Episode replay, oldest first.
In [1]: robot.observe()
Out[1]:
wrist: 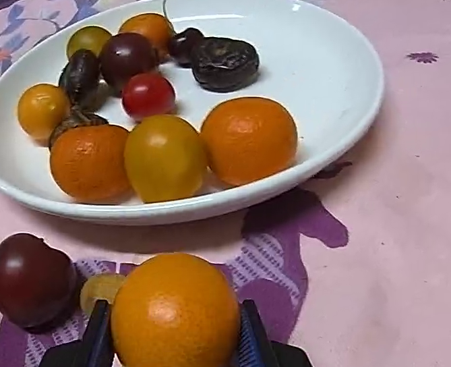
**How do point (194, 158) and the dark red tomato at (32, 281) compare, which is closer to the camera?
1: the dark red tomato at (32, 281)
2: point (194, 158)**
1

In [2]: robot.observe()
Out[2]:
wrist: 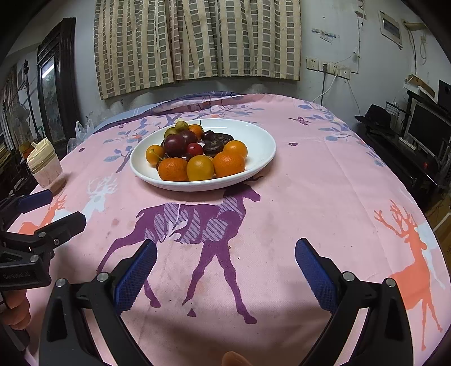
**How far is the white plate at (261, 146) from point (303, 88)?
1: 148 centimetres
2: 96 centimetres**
2

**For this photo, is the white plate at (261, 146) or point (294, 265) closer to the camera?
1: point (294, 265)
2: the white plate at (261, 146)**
1

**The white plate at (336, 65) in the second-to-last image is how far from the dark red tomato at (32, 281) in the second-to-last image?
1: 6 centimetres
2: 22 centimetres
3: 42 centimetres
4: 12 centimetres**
2

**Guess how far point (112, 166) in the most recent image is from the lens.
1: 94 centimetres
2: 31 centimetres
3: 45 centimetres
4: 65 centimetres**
2

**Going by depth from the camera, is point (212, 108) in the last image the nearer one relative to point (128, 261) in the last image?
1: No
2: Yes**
1

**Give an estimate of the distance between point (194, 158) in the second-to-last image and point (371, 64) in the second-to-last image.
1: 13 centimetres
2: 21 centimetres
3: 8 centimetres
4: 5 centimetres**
1

